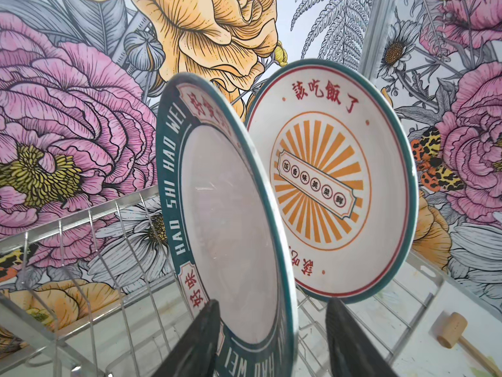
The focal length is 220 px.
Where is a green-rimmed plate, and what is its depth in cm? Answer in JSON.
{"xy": [328, 135], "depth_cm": 18.6}
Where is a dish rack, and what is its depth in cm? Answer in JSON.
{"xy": [73, 356], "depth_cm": 26.7}
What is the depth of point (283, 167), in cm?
23.9
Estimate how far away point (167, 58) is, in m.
0.347
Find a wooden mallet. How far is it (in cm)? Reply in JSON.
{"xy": [449, 337], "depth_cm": 42.4}
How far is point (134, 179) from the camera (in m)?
0.400
